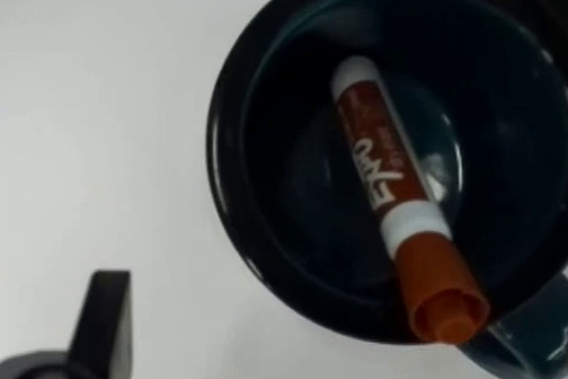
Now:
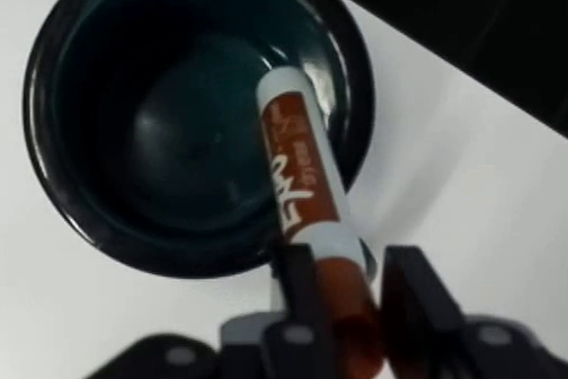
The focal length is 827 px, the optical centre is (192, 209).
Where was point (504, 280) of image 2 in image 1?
out of view
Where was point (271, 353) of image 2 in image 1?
on the gripper
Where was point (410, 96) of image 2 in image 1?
out of view
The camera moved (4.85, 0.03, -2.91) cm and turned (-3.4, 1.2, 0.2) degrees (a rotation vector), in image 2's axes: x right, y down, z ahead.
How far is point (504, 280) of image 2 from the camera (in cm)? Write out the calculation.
In image 1: out of view, so can't triangulate
Depth ≈ 33.9 cm
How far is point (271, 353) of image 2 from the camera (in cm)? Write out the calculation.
In image 1: it moves with the camera, so can't triangulate
Depth ≈ 12.4 cm
